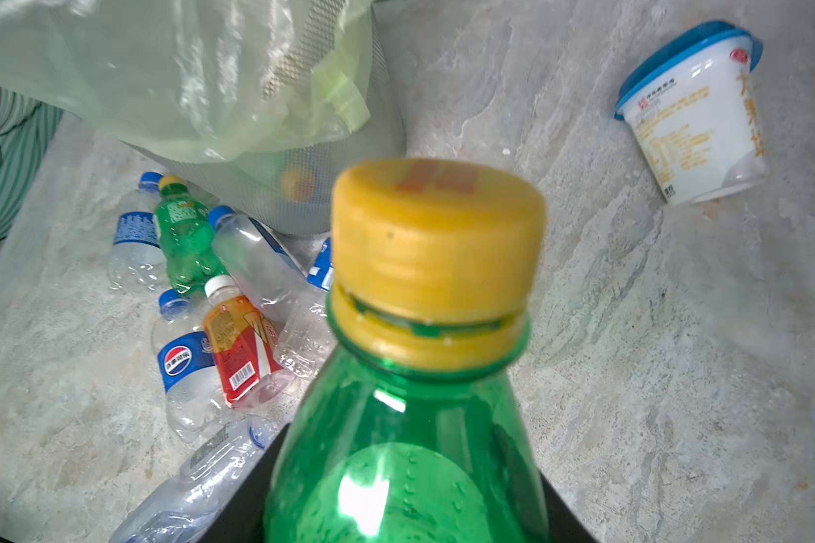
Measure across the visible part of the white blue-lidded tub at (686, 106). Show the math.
Real span ~ 12.0 cm
Edge pixels: (667, 44), (752, 185)
Span in pixels = sqrt((752 - 667)**2 + (185 - 44)**2) = 165 px
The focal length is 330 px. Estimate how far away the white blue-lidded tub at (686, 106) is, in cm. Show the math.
Depth = focal length * real span / span in pixels = 330 * 12.0 / 165 = 24.0 cm
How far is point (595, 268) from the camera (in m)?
0.303
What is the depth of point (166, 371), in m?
0.326
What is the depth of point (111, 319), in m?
0.442
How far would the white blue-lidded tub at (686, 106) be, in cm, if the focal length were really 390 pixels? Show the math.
Depth = focal length * real span / span in pixels = 390 * 12.0 / 165 = 28.4 cm
